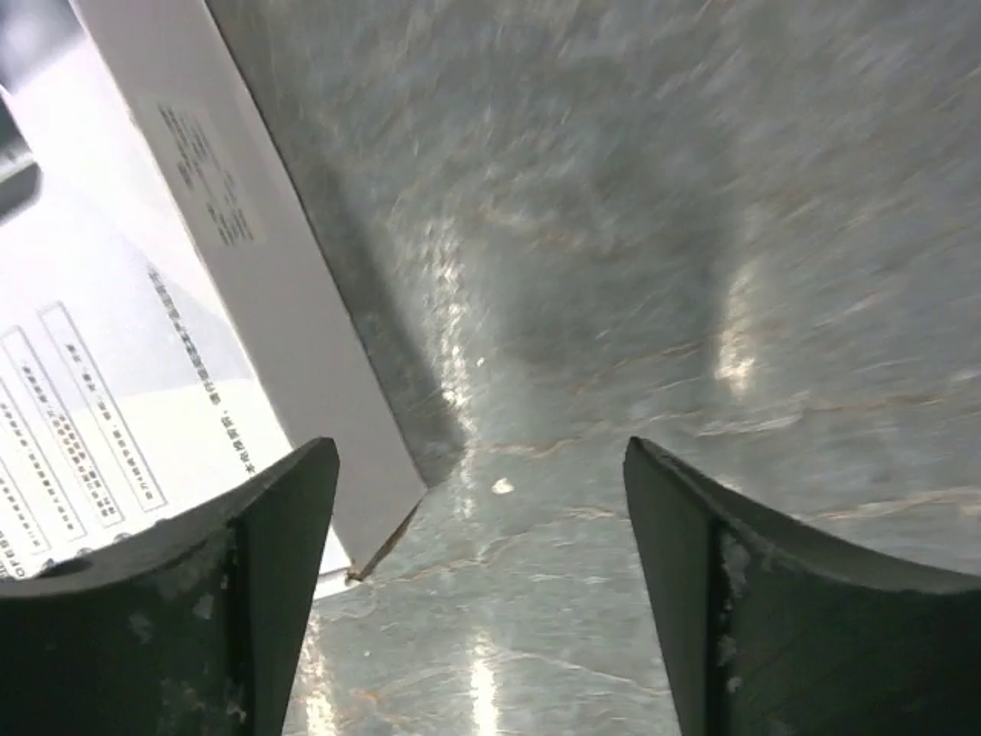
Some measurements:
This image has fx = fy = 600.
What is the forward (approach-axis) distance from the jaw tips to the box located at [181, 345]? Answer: 0.044 m.
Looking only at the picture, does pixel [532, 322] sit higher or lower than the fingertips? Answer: Higher.
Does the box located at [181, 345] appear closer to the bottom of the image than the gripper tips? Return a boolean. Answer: False.
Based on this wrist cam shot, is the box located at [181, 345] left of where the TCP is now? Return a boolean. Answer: True
